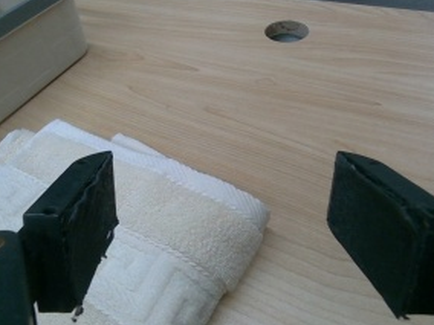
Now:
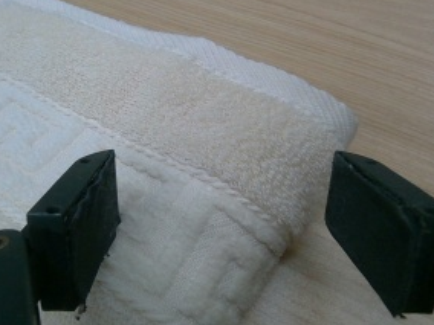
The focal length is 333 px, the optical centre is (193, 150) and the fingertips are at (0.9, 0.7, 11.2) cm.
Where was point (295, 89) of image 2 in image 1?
[227, 192]
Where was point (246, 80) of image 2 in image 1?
[197, 187]
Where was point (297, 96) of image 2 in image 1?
[227, 197]
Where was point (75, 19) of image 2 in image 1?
[91, 145]
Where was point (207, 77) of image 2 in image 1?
[173, 186]
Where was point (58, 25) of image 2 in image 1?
[81, 150]
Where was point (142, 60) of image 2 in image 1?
[133, 176]
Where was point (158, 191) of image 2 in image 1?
[143, 259]
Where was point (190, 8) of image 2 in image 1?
[169, 122]
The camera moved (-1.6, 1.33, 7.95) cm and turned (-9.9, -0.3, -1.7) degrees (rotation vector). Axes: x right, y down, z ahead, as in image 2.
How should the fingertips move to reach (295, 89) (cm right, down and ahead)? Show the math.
In image 1: (227, 192)
Lens distortion: small
With the camera's turn undone = (227, 192) rotated by (9.9, 0.3, 1.7) degrees = (228, 135)
Parallax in x = 228 − 295 = -67 px
Pixels from centre = 228 − 193 = 35 px
Depth = (focal length × move right − pixels from centre × move ahead) / parallax = (333 × (-1.6) − 35 × 7.95) / (-67) = (-532.8 − 278.25) / (-67) = -811.05 / (-67) = 12.1 cm
Right of the camera = (x − centre x) × depth / focal length = (295 − 193) × 12.1 / 333 = 3.7 cm
Down from the camera = (y − centre y) × depth / focal length = (89 − 150) × 12.1 / 333 = -2.2 cm
From the fingertips = (right, down, depth) − fingertips = (3.7, -2.2, 12.1) − (0.9, 0.7, 11.2) = (2.8, -2.9, 0.9) cm
Between the fingers? no
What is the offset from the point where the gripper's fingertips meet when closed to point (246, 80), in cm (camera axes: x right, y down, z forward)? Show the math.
In image 1: (197, 187)
Lens distortion: small
With the camera's turn undone = (197, 187) rotated by (9.9, 0.3, 1.7) degrees = (198, 129)
Parallax in y = 129 − 80 = 49 px
Pixels from centre = 129 − 150 = -21 px
Depth = (focal length × move down − pixels from centre × move ahead) / parallax = (333 × 1.33 − (-21) × 7.95) / 49 = (442.89 − (-166.95)) / 49 = 609.84 / 49 = 12.4 cm
Right of the camera = (x − centre x) × depth / focal length = (246 − 193) × 12.4 / 333 = 2.0 cm
Down from the camera = (y − centre y) × depth / focal length = (80 − 150) × 12.4 / 333 = -2.6 cm
From the fingertips = (right, down, depth) − fingertips = (2.0, -2.6, 12.4) − (0.9, 0.7, 11.2) = (1.1, -3.3, 1.2) cm
Between the fingers? no
